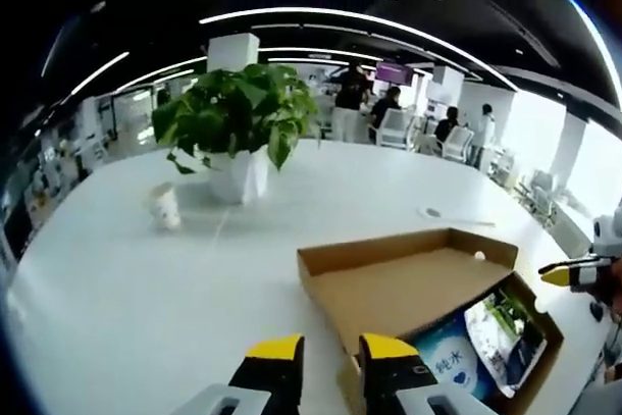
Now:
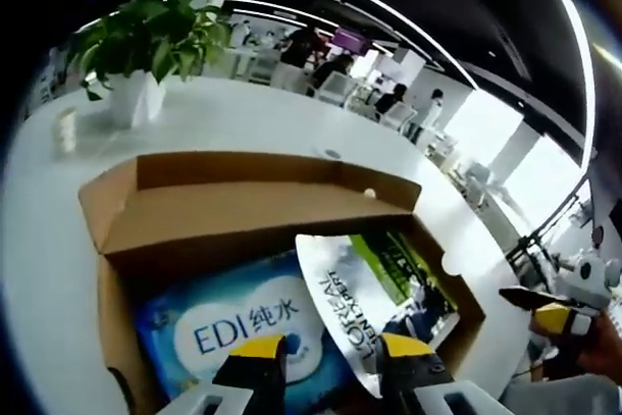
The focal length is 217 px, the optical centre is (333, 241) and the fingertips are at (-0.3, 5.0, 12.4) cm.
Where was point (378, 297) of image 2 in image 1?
[504, 339]
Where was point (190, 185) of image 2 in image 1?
[347, 270]
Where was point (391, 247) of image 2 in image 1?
[503, 300]
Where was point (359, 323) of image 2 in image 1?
[497, 357]
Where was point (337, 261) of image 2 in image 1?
[481, 321]
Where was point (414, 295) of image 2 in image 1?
[521, 333]
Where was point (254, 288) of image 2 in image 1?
[435, 348]
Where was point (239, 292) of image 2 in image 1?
[427, 352]
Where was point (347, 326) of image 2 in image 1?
[492, 360]
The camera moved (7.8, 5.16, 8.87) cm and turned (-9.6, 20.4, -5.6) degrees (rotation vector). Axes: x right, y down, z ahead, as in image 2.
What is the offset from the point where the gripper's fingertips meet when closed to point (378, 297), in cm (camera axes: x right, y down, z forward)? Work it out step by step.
Match in image 1: (504, 339)
Lens distortion: too large to triangulate
Estimated depth ≈ 15.8 cm
Right of the camera ≈ 3.4 cm
Down from the camera ≈ 4.2 cm
Offset = (right, down, depth) - fingertips = (3.4, 4.2, 15.8) - (-0.3, 5.0, 12.4) = (3.7, -0.8, 3.4) cm
Is that point where the fingertips would close? no
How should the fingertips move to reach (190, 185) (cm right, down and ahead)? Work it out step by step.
Match in image 1: (347, 270)
Lens distortion: too large to triangulate
Estimated depth ≈ 20.7 cm
Right of the camera ≈ -16.9 cm
Down from the camera ≈ -6.6 cm
Offset = (right, down, depth) - fingertips = (-16.9, -6.6, 20.7) - (-0.3, 5.0, 12.4) = (-16.6, -11.6, 8.3) cm
Is that point where the fingertips would close? no
